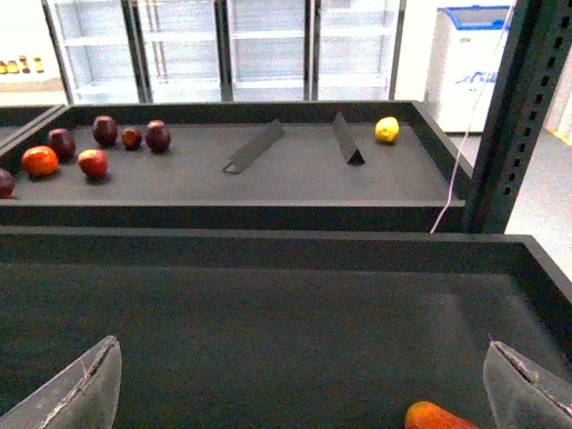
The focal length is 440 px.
Input: If something is placed just right of the apple in the picture, is it on the side of the apple that faces the yellow fruit at (x=388, y=128)?
A) no
B) yes
Output: B
Input: Shove the yellow fruit at (x=388, y=128) toward the orange fruit at (x=40, y=159): does it go right or left in this picture?
A) right
B) left
Output: B
Input: Say someone nudges the apple straight away from the middle of the picture. Would it slide left or right?
A) right
B) left
Output: B
